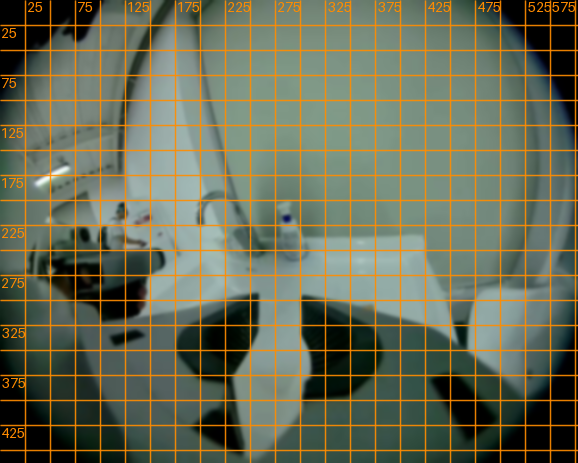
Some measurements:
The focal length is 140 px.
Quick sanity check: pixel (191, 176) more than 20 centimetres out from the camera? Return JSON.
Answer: {"result": true}
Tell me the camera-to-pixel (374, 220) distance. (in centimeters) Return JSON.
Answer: {"result_cm": 44.5}
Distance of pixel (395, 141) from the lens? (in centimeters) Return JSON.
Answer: {"result_cm": 30.9}
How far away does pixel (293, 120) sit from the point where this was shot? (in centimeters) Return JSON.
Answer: {"result_cm": 40.9}
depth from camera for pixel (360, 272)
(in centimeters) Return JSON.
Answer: {"result_cm": 31.1}
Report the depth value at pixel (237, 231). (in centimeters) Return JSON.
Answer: {"result_cm": 37.6}
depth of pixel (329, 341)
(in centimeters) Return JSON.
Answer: {"result_cm": 6.9}
